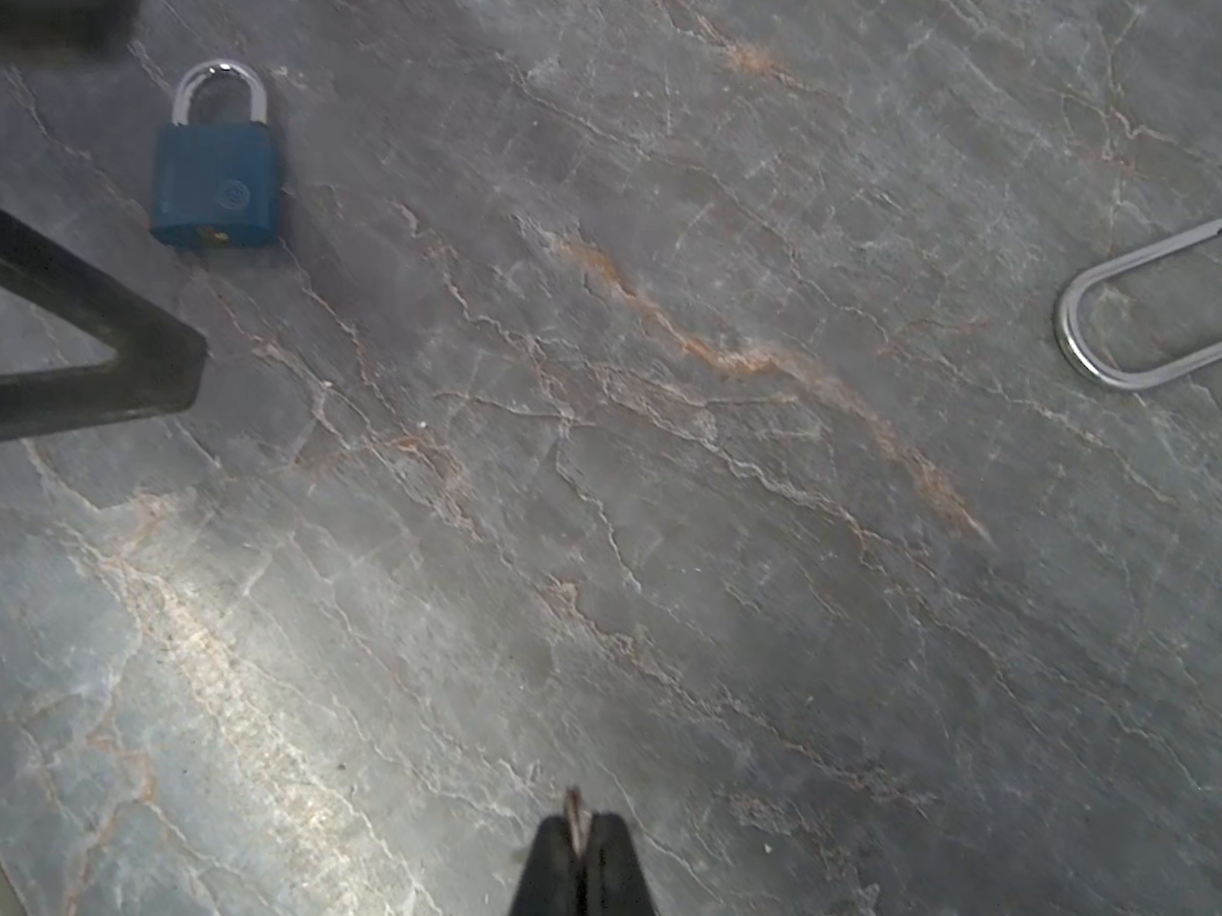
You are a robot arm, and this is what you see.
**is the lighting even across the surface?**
No, there's a bright glare patch toward the lower left while the rest is dimmer.

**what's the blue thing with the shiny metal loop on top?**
It's a padlock.

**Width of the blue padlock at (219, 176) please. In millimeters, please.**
~40 millimeters

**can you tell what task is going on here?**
Not clearly; the gripper is over a stone-look surface with a few objects on it, and nothing is plainly being manipulated.

